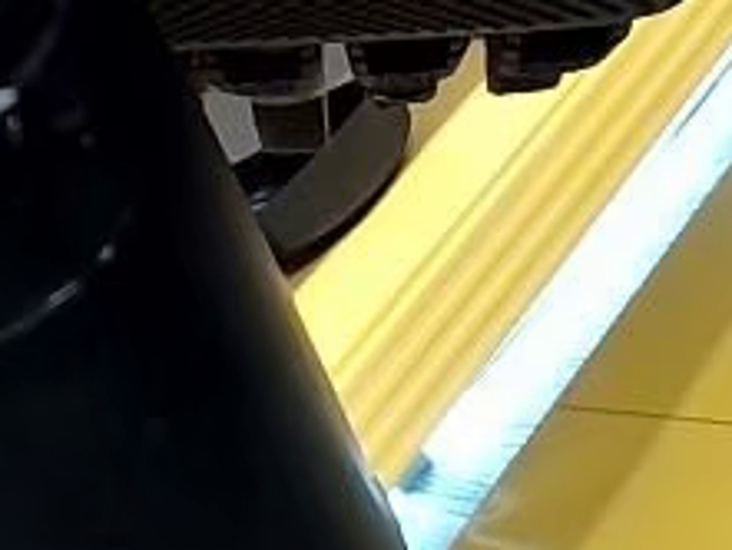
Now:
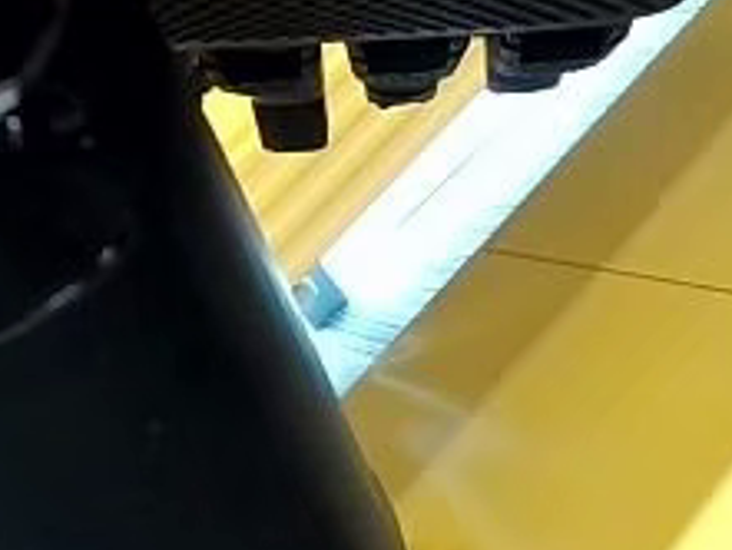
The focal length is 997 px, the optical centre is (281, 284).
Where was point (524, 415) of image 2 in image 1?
out of view
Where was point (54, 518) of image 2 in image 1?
on the gripper
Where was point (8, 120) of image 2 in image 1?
on the gripper
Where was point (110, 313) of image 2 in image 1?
on the gripper
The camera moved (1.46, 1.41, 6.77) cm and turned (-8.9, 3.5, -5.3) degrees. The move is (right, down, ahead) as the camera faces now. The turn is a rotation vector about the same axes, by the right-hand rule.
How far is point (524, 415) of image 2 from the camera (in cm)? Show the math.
Same point in image 1: out of view, so can't triangulate
Depth by eye: about 60.7 cm
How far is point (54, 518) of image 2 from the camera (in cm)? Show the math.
Same point in image 1: it moves with the camera, so can't triangulate
Depth by eye: about 5.9 cm
